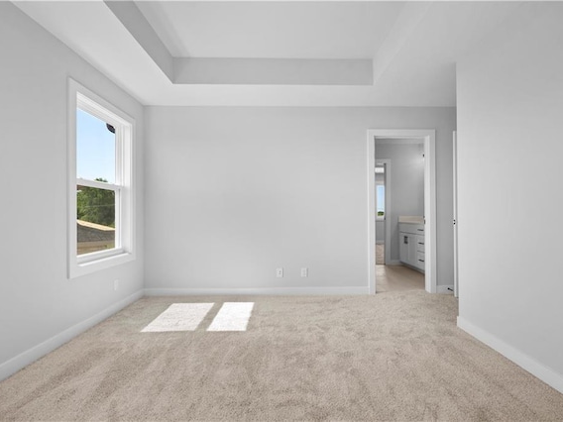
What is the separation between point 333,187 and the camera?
160 inches

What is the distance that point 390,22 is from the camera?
2.72 m

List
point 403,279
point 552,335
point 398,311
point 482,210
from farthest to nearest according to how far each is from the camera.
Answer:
point 403,279 → point 398,311 → point 482,210 → point 552,335

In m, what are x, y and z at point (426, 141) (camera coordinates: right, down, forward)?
(1.93, -0.93, 4.11)

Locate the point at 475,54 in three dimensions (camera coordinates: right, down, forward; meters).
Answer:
(1.60, -1.29, 2.55)

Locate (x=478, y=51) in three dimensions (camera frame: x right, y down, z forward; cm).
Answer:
(160, -130, 250)

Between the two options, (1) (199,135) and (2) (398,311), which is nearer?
(2) (398,311)

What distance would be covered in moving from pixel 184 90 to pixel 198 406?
10.2 feet

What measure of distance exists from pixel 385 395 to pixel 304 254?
2370 mm

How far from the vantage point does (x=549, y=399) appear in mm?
1707

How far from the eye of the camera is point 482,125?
2492mm

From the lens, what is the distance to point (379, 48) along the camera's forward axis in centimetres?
314

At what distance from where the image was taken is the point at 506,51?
7.25ft

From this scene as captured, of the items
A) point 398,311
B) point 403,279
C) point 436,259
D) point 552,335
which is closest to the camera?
point 552,335

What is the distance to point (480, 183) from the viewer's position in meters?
2.51

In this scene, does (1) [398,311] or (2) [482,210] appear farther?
(1) [398,311]

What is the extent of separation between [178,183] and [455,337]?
3457mm

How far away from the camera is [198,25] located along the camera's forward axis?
111 inches

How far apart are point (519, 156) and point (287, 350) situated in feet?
7.08

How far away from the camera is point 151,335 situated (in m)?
2.74

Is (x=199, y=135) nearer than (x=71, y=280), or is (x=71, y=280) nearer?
(x=71, y=280)

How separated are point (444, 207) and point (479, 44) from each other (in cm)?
211

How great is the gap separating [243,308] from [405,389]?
2002 mm
